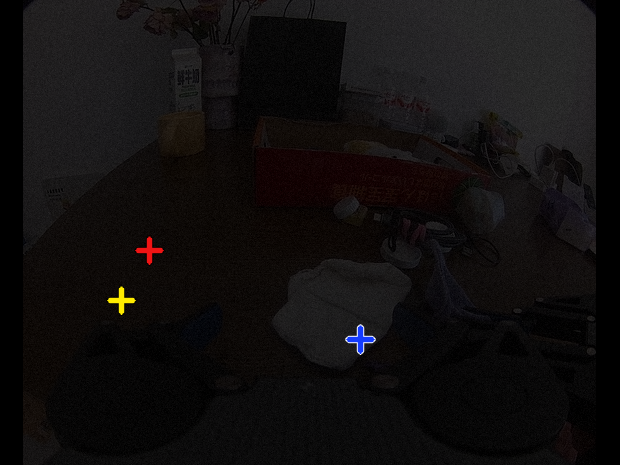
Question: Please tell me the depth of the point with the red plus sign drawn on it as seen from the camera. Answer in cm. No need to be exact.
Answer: 22

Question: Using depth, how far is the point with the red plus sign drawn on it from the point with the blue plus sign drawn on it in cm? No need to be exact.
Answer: 20

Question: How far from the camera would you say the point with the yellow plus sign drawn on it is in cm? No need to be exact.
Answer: 17

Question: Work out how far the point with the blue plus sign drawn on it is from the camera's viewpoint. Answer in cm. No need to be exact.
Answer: 16

